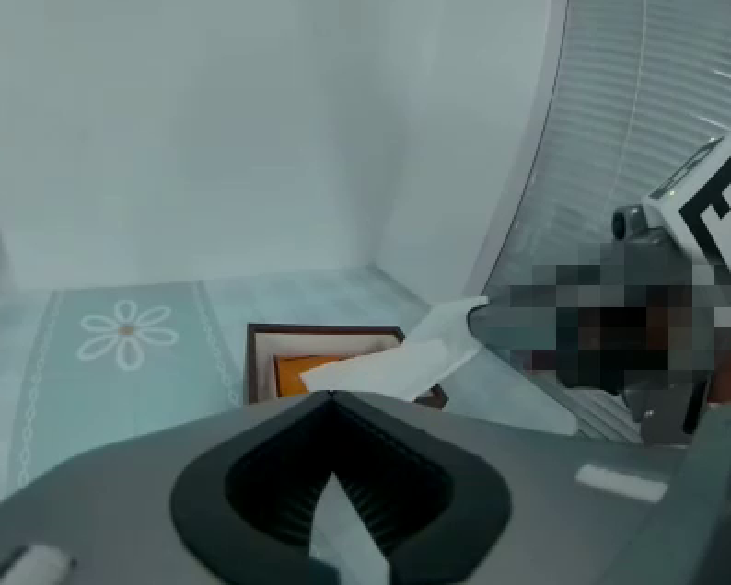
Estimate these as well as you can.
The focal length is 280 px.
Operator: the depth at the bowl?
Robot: No bowl in view, so I can't say.
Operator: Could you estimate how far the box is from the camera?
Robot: ~0.336 m
